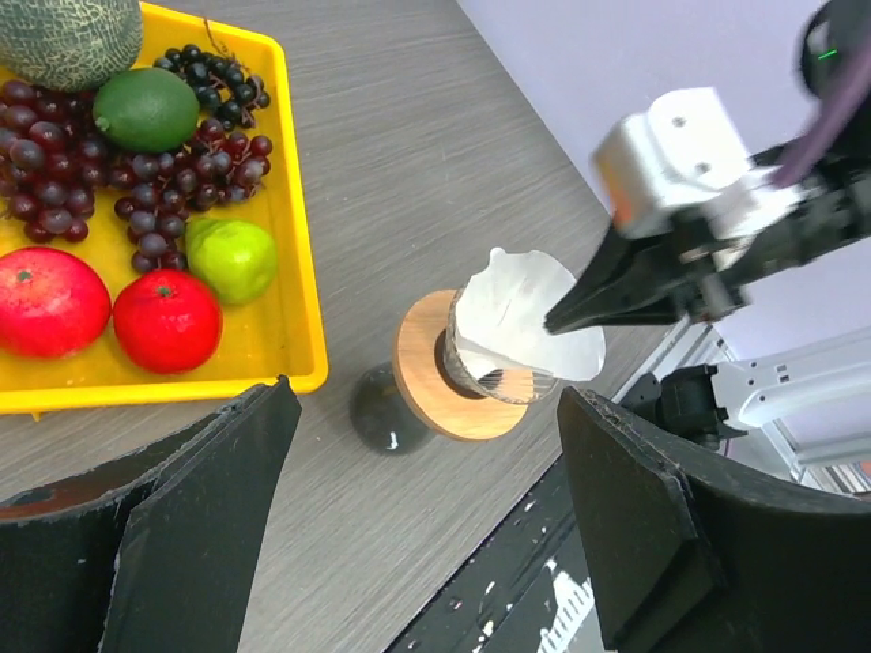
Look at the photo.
finger-to-yellow tray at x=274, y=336 gap: 365 mm
finger-to-melon gap: 409 mm
